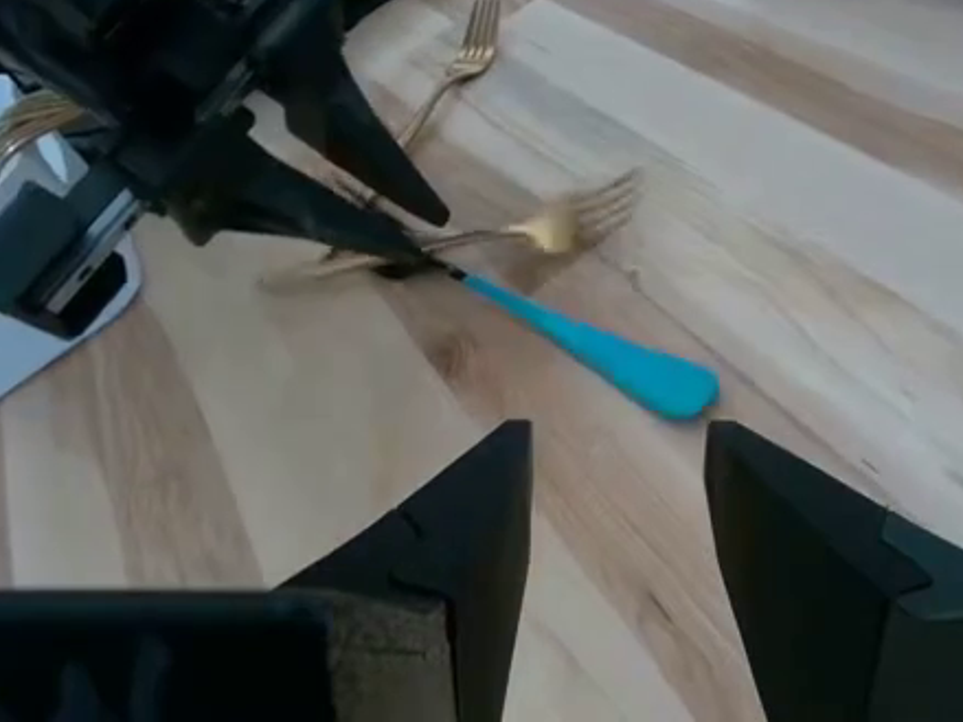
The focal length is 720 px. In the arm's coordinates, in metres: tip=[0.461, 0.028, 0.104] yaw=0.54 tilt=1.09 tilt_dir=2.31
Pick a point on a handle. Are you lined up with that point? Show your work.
Handle: at (588, 350)
Where the gripper would land, going straight down: (734, 640)
Error right in the picture ~ -0.034 m
Error up in the picture ~ 0.099 m
Picture right, in the arm's axes = (cos(yaw), sin(yaw)) = (cos(0.54), sin(0.54)) = (0.858, 0.514)
Picture up, in the arm's axes = (-sin(yaw), cos(yaw)) = (-0.514, 0.858)
Move = error right * picture right + error up * picture up = -0.034 * (0.858, 0.514) + 0.099 * (-0.514, 0.858) = (-0.080, 0.067) m
Target = tip + move = (0.461, 0.028) + (-0.080, 0.067) = (0.381, 0.095) m
Distance to move = sqrt((-0.080)**2 + 0.067**2) = 0.104 m
Lined up (within 0.02 m)? 0.104 >= 0.02, so no
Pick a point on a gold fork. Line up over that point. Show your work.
Gold fork: at (578, 213)
Where the gripper would land, going straight down: (734, 640)
Error right in the picture ~ -0.036 m
Error up in the picture ~ 0.168 m
Picture right, in the arm's axes = (cos(yaw), sin(yaw)) = (cos(0.54), sin(0.54)) = (0.858, 0.514)
Picture up, in the arm's axes = (-sin(yaw), cos(yaw)) = (-0.514, 0.858)
Move = error right * picture right + error up * picture up = -0.036 * (0.858, 0.514) + 0.168 * (-0.514, 0.858) = (-0.117, 0.126) m
Target = tip + move = (0.461, 0.028) + (-0.117, 0.126) = (0.344, 0.154) m
Distance to move = sqrt((-0.117)**2 + 0.126**2) = 0.172 m
Lined up before the move (within 0.02 m)? 0.172 >= 0.02, so no
